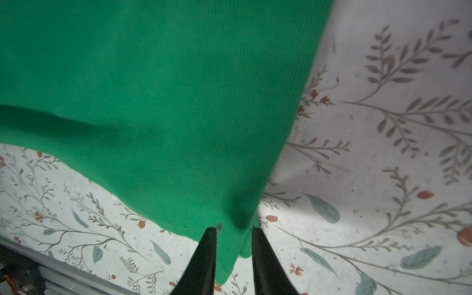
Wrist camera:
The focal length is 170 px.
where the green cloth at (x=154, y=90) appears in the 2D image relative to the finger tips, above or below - above
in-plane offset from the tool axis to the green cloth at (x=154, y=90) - left 0.047 m; up 0.069 m
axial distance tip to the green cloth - 0.041 m
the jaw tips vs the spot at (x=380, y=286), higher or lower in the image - higher
